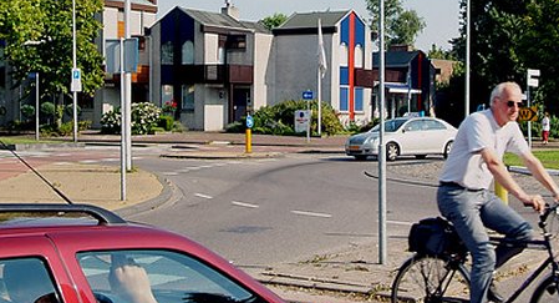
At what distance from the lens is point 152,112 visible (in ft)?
192

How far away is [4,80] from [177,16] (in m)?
13.4

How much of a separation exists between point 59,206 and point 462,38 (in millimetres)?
63927

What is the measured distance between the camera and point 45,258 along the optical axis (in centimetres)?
315

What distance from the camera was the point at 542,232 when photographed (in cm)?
695

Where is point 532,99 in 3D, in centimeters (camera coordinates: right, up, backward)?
(1402, 293, -5566)

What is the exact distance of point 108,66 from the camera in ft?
64.0

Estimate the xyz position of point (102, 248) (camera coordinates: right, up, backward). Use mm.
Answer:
(-569, -316, -3345)

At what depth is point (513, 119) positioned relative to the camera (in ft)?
23.9

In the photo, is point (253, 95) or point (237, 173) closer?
point (237, 173)

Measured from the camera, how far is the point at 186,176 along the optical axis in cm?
2659

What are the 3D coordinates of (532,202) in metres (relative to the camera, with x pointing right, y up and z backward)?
(1.77, -0.35, -6.99)

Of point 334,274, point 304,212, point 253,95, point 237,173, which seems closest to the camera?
point 334,274

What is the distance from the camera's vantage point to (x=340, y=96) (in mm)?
67012

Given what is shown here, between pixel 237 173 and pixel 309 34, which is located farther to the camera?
pixel 309 34

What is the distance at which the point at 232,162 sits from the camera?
32716mm

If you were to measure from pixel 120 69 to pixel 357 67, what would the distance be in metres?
50.7

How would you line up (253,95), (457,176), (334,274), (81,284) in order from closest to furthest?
(81,284)
(457,176)
(334,274)
(253,95)

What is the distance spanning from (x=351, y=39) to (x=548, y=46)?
55.8 ft

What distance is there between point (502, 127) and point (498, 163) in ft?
1.12

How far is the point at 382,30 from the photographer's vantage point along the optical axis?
1086 cm

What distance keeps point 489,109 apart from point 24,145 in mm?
38891

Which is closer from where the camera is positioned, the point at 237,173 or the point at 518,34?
the point at 237,173
